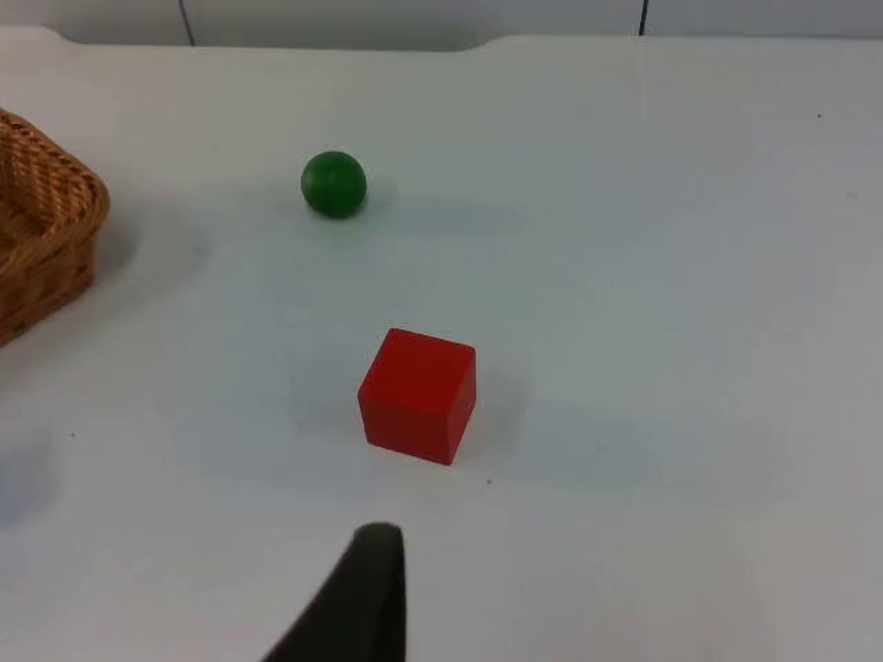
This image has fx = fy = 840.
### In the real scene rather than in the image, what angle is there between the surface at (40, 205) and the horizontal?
roughly 69°

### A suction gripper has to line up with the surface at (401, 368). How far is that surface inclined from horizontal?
roughly 0°

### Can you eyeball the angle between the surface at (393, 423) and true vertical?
roughly 3°

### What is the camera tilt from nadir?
roughly 42°

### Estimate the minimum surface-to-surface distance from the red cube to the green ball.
roughly 6 in

